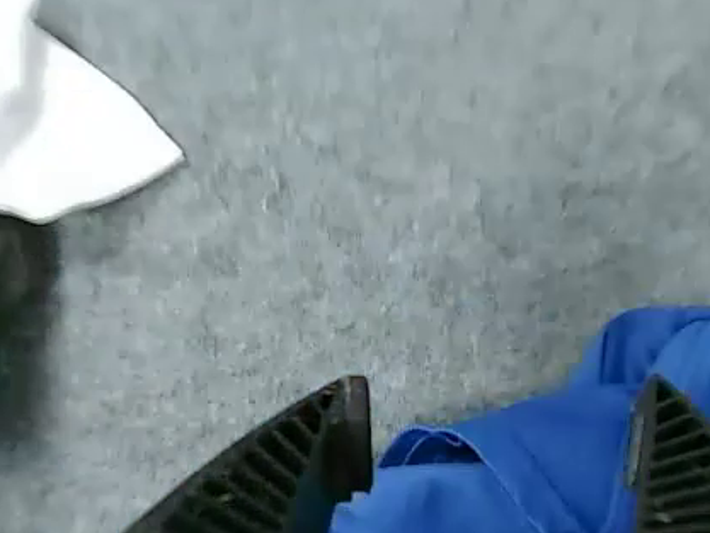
Can you tell if the surface at (370,225) is closer to the camera than the surface at (666,436)?
A) Yes
B) No
Answer:
B
what depth is the surface at (412,116) at
A) 70 centimetres
B) 37 centimetres
Answer:
B
Tell me the distance from the viewpoint to the surface at (79,123).
A) 21 centimetres
B) 6 centimetres
C) 37 centimetres
D) 11 centimetres
Answer:
C
What depth does the camera see the surface at (467,344) at?
A) 16 centimetres
B) 33 centimetres
Answer:
B
